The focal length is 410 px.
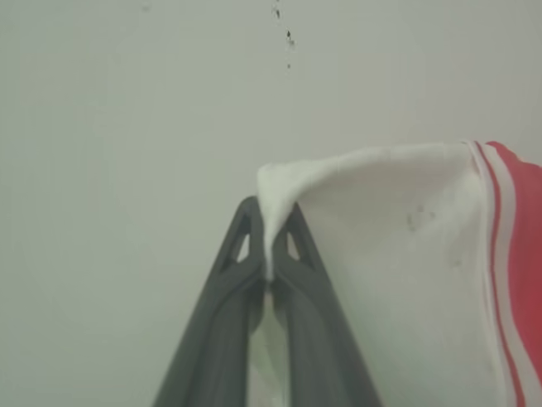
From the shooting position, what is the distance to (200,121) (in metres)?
0.290

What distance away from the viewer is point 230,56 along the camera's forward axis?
0.286 metres

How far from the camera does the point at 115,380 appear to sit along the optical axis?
0.308 m

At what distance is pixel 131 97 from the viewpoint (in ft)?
0.905

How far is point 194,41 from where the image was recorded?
0.913 ft

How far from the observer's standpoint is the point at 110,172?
0.924 feet

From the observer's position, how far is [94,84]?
10.57 inches

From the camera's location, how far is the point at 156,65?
10.85 inches

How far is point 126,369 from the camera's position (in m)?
0.309
